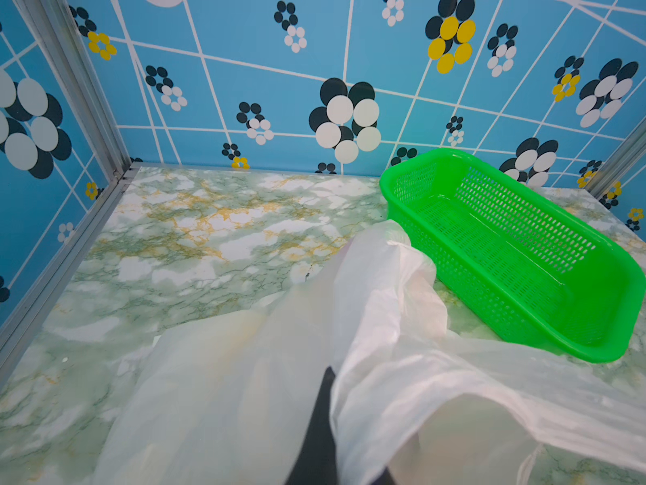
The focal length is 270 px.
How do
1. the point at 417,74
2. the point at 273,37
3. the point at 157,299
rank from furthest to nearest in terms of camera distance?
1. the point at 417,74
2. the point at 273,37
3. the point at 157,299

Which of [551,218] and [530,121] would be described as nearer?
[551,218]

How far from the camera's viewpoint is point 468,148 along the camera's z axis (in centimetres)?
62.4

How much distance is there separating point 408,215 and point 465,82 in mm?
330

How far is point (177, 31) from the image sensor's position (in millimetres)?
434

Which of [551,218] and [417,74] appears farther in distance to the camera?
[417,74]

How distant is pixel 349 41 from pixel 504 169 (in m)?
0.502

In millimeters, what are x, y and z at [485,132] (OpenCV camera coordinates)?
(380, -240, 598)

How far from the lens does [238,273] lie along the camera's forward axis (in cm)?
41.9

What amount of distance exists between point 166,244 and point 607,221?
945 millimetres

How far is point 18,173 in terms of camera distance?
0.394m

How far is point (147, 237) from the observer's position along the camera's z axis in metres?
0.444

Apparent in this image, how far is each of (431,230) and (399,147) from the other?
296 mm

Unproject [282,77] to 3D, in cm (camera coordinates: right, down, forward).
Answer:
(-7.5, -28.8, 49.3)

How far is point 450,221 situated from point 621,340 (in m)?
0.297

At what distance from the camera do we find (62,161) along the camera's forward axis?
0.460m

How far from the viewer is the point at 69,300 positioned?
1.214 ft

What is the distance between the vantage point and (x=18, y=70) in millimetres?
381

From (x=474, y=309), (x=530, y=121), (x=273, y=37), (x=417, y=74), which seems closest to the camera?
(x=474, y=309)

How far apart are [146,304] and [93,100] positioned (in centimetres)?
35.8

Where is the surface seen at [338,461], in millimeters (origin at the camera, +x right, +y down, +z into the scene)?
(4, 48, 67)

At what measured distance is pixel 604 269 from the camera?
41.3 centimetres
